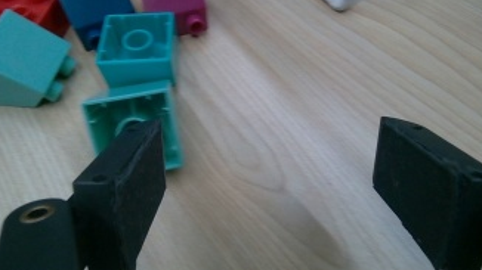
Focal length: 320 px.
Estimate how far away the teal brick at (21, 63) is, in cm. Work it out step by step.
True span ≈ 3.9 cm
Edge pixels: (1, 103), (40, 27)
Apparent span = √((40 − 1)² + (103 − 27)²) = 85 px
Distance from the camera = focal length × true span ÷ apparent span = 320 × 3.9 ÷ 85 = 14.7 cm
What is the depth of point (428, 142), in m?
0.078
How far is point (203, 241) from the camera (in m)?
0.120
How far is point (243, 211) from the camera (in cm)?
12.6
